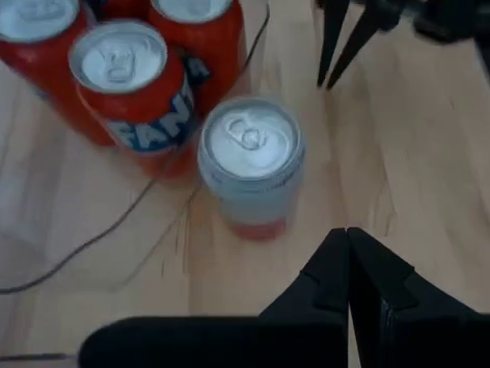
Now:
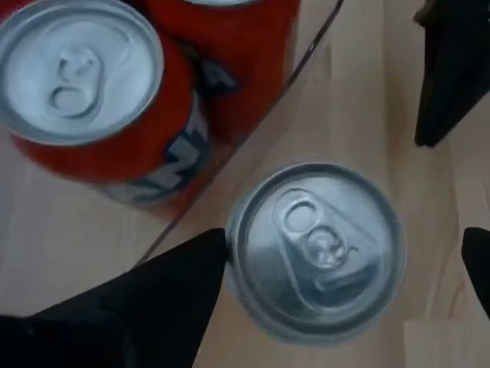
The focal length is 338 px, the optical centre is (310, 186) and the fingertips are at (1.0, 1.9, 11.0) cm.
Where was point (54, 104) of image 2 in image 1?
[109, 76]
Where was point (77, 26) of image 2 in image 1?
[121, 39]
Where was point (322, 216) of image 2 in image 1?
[249, 125]
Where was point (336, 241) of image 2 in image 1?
[259, 135]
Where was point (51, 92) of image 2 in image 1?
[108, 71]
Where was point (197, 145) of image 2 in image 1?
[189, 108]
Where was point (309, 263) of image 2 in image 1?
[244, 146]
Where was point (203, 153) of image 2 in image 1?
[192, 117]
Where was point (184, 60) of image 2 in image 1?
[178, 56]
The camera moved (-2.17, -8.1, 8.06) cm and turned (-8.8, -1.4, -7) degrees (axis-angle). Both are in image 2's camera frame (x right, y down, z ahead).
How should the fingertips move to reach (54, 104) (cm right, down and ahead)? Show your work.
Match in image 1: (109, 76)
Lens distortion: small
Corrected for the turn = (109, 76) rotated by (8.8, 1.4, 7) degrees = (125, -8)
Parallax in y = -8 - 104 = -112 px
Pixels from centre = -8 - 186 = -194 px
Depth = (focal length · move down - pixels from centre · move ahead) / parallax = (338 · (-8.1) - (-194) · 8.06) / (-112) = (-2737.8 - (-1563.64)) / (-112) = -1174.16 / (-112) = 10.5 cm
Right of the camera ≈ -8.1 cm
Down from the camera ≈ -2.6 cm
From the fingertips = (right, down, depth) - fingertips = (-8.1, -2.6, 10.5) - (1.0, 1.9, 11.0) = (-9.1, -4.5, -0.5) cm
Between the fingers? no
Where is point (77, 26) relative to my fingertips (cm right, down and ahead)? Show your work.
Match in image 1: (121, 39)
Lens distortion: small
Corrected for the turn = (121, 39) rotated by (8.8, 1.4, 7) degrees = (139, -49)
Parallax in y = -49 - 26 = -75 px
Pixels from centre = -49 - 186 = -235 px
Depth = (focal length · move down - pixels from centre · move ahead) / parallax = (338 · (-8.1) - (-235) · 8.06) / (-75) = (-2737.8 - (-1894.1)) / (-75) = -843.7 / (-75) = 11.2 cm
Right of the camera = (x - centre x) · depth / focal length = (77 - 310) · 11.2 / 338 = -7.7 cm
Down from the camera = (y - centre y) · depth / focal length = (26 - 186) · 11.2 / 338 = -5.3 cm
From the fingertips = (right, down, depth) - fingertips = (-7.7, -5.3, 11.2) - (1.0, 1.9, 11.0) = (-8.7, -7.2, 0.2) cm
Between the fingers? no
